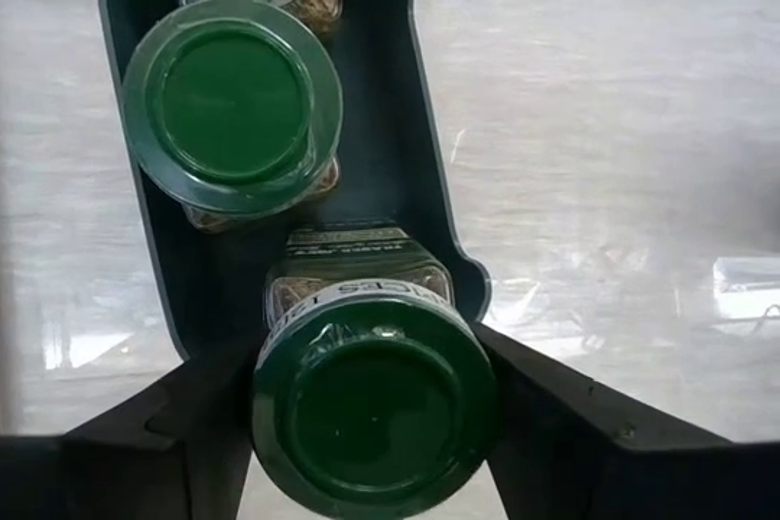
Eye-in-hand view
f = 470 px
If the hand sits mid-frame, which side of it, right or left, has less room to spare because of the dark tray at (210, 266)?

Left.

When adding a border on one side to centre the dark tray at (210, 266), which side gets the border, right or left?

Left.

